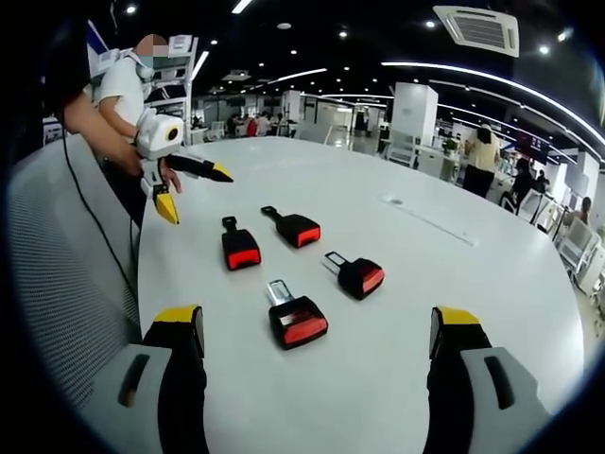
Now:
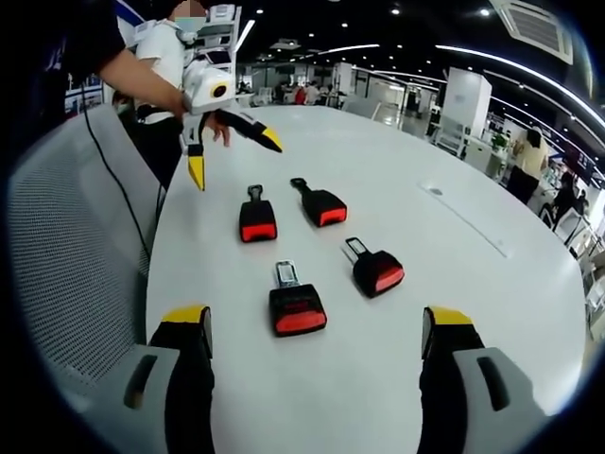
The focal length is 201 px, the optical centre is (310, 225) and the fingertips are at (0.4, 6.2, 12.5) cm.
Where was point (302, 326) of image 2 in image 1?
[307, 333]
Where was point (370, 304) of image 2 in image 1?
[360, 305]
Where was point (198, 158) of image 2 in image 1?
[166, 195]
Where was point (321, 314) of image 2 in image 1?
[323, 319]
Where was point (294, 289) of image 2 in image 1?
[291, 303]
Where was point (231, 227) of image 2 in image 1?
[215, 257]
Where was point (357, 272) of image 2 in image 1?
[342, 281]
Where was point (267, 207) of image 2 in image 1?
[247, 235]
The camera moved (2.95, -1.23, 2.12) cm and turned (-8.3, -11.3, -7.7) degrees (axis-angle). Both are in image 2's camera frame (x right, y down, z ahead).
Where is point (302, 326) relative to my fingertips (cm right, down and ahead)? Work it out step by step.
Same point in image 1: (307, 333)
Lens distortion: small
Corrected for the turn = (307, 333) rotated by (8.3, 11.3, 7.7) degrees = (334, 300)
Parallax in x = 334 − 302 = 32 px
Pixels from centre = 334 − 310 = 24 px
Depth = (focal length × move right − pixels from centre × move ahead) / parallax = (201 × 2.95 − 24 × 2.12) / 32 = (592.95 − 50.88) / 32 = 542.07 / 32 = 16.9 cm
Right of the camera ≈ -0.7 cm
Down from the camera ≈ 9.3 cm
From the fingertips = (right, down, depth) − fingertips = (-0.7, 9.3, 16.9) − (0.4, 6.2, 12.5) = (-1.1, 3.1, 4.4) cm
Between the fingers? no
